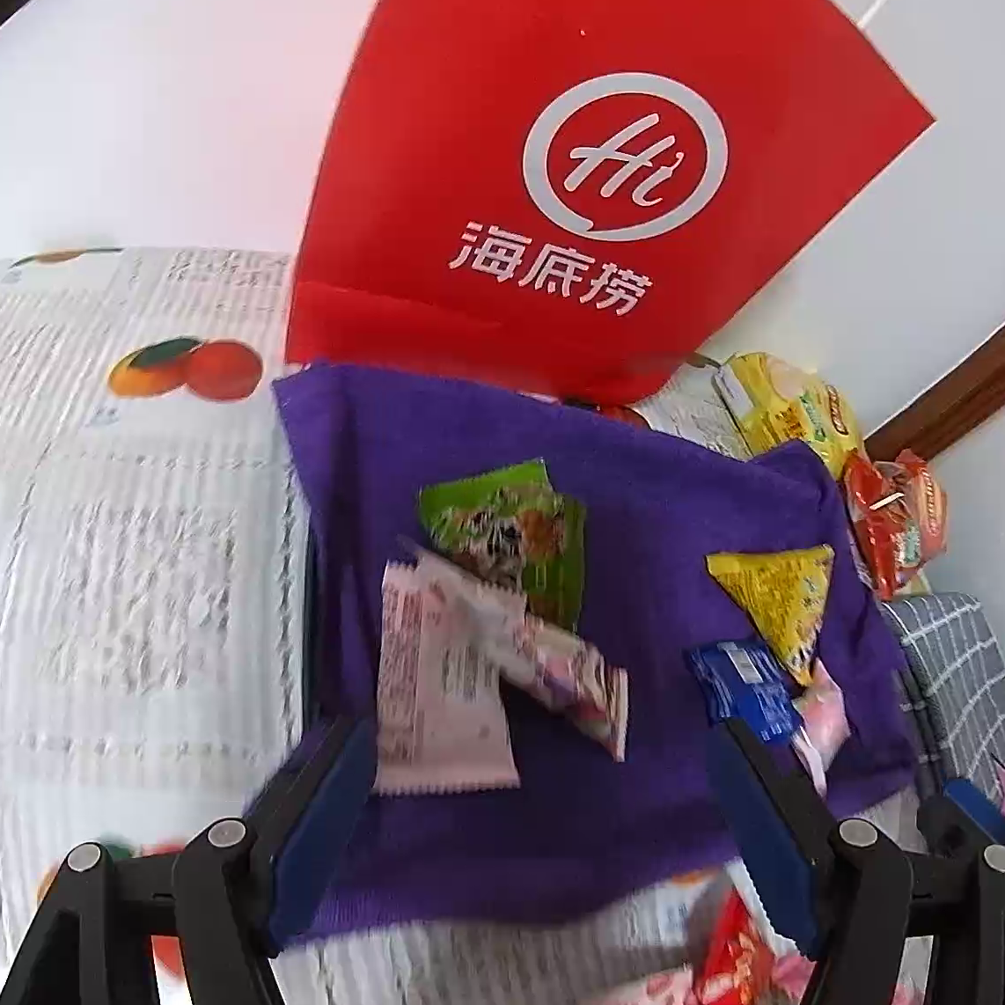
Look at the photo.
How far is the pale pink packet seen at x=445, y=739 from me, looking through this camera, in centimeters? Around 17.8 centimeters.
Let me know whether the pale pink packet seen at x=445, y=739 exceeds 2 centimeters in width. Yes.
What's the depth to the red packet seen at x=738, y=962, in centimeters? Around 17.0 centimeters.
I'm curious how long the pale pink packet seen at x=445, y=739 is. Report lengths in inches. Around 2.8 inches.
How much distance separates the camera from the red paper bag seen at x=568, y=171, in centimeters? Around 16.8 centimeters.
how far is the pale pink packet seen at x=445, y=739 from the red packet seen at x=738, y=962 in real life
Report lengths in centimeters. Around 15.1 centimeters.
